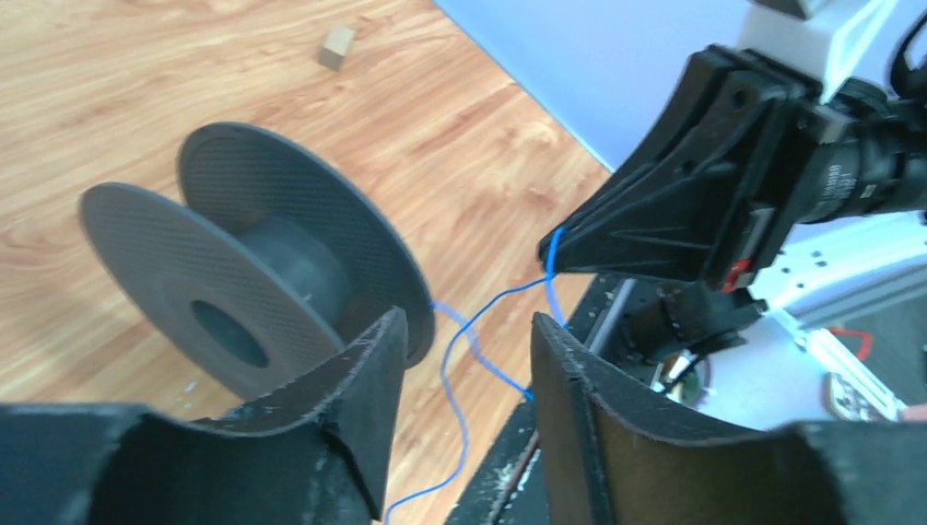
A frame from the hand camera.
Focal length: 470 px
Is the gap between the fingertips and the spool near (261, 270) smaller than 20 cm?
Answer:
Yes.
